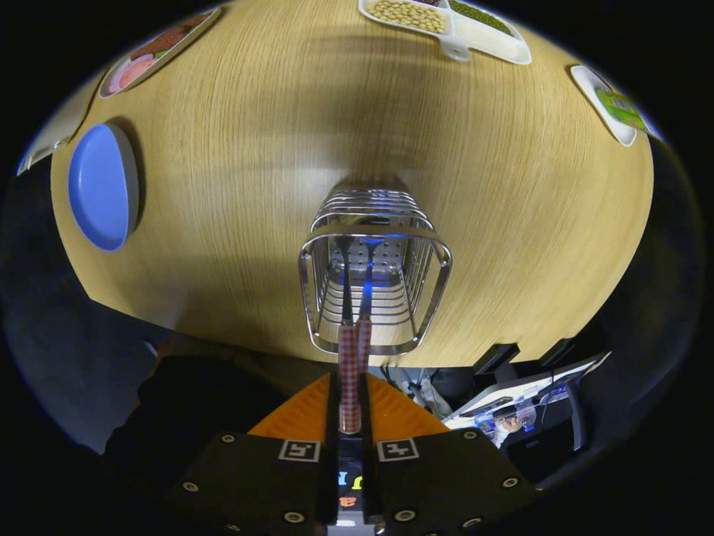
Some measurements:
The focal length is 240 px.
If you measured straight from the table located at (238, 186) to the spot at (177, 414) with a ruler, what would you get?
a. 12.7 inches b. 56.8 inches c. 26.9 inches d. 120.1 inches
a
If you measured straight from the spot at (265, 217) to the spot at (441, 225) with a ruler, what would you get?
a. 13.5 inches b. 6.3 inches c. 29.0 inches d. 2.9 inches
b
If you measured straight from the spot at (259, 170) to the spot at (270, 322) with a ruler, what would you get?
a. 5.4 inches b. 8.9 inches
b
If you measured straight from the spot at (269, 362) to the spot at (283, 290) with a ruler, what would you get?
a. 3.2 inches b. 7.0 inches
b
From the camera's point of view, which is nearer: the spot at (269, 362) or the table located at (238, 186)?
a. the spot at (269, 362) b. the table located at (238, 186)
b
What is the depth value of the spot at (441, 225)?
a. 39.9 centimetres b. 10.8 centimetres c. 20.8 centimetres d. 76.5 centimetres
c
